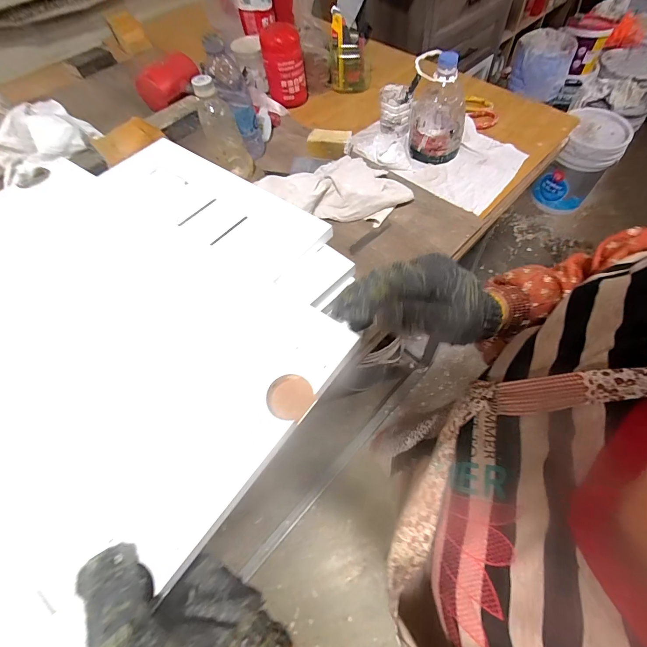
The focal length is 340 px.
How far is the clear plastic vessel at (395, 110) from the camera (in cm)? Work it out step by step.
Endpoints: (401, 84), (397, 137)
Actual size ≈ 11.0 cm
Apparent size = √((401 - 397)² + (137 - 84)²) = 53 px
Distance = focal length × actual size / apparent size = 340 × 11.0 / 53 = 70.6 cm
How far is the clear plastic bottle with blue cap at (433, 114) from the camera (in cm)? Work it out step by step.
Endpoints: (444, 50), (434, 164)
Actual size ≈ 21.4 cm
Apparent size = √((444 - 434)² + (164 - 50)²) = 114 px
Distance = focal length × actual size / apparent size = 340 × 21.4 / 114 = 63.8 cm
